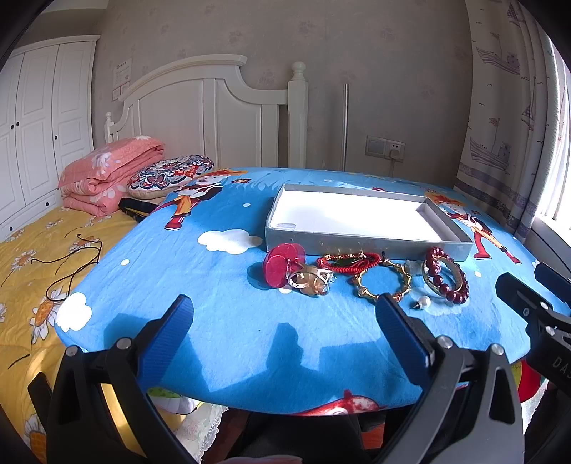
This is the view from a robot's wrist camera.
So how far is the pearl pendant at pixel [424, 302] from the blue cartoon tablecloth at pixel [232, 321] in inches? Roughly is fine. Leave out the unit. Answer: 7
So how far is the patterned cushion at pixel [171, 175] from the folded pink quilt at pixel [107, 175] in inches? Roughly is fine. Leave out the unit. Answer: 16
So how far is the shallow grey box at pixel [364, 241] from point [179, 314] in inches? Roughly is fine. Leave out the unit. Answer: 8
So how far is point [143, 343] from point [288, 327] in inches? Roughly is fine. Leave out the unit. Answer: 5
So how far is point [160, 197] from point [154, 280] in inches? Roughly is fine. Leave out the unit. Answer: 23
